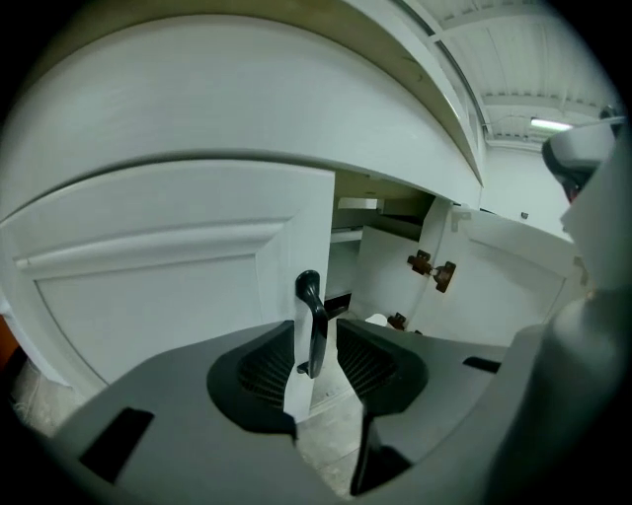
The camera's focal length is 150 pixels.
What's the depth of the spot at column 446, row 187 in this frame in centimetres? 14.9
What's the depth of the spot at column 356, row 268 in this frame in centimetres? 51.6
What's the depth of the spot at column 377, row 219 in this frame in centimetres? 45.2
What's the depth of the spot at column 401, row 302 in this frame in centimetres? 35.5
